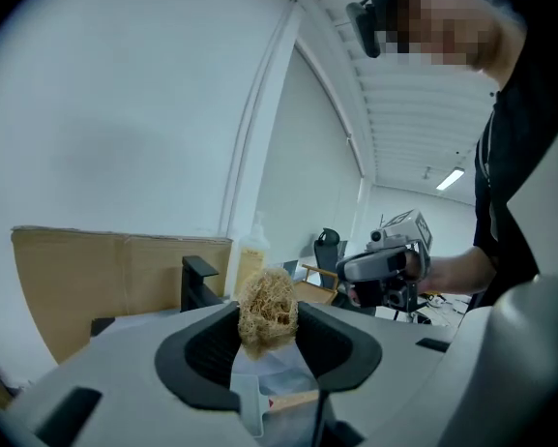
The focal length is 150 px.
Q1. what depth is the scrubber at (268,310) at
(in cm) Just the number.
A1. 9.5

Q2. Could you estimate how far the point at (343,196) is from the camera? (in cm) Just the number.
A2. 230.4

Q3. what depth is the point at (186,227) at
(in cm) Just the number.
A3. 37.8

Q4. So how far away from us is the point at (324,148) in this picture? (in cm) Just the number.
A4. 148.5

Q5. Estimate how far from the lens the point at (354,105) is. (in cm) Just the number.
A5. 159.8

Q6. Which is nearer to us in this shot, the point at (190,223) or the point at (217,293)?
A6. point at (190,223)

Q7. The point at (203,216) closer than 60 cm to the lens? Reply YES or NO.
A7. YES

